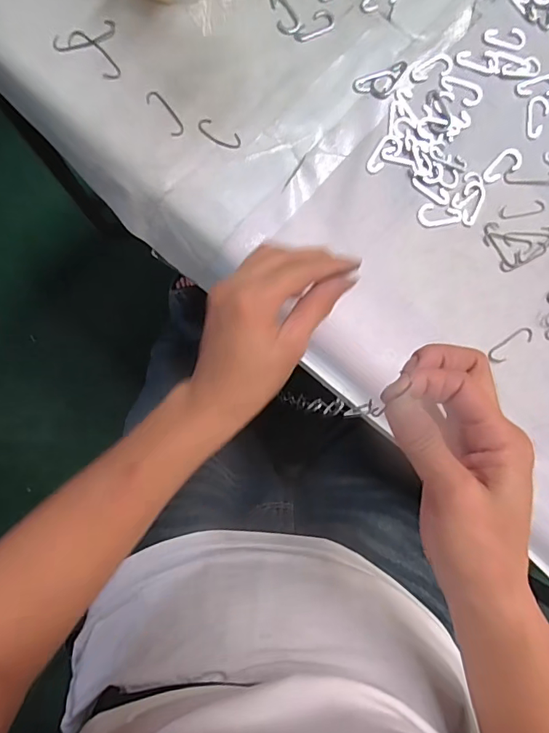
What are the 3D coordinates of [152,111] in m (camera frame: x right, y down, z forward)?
(-0.095, -0.200, 0.369)

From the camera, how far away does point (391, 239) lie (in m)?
0.382

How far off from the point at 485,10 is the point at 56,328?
39.33 inches

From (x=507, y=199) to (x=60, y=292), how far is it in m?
0.980

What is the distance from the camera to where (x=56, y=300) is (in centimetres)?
109.0

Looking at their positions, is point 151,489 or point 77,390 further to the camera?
point 77,390

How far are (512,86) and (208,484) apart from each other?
0.440 m

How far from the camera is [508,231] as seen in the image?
39.1 cm

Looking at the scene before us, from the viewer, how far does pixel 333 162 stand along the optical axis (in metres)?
0.383

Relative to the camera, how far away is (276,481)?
1.516 ft

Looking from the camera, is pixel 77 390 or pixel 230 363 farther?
pixel 77 390

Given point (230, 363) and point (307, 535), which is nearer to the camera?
point (230, 363)

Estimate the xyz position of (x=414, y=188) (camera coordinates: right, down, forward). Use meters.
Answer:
(0.115, -0.146, 0.386)

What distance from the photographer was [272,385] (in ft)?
0.939

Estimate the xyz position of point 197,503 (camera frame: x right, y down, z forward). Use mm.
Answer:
(-68, 120, 413)

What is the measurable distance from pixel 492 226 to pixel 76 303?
3.091 feet

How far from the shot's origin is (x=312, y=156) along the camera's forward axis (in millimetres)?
380

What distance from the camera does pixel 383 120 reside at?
1.271 ft

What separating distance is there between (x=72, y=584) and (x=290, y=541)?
169 mm

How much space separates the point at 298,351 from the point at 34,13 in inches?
13.52

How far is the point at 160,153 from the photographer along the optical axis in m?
0.369

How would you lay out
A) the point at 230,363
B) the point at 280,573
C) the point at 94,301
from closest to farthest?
the point at 230,363
the point at 280,573
the point at 94,301

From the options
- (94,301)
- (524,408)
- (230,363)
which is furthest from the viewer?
(94,301)
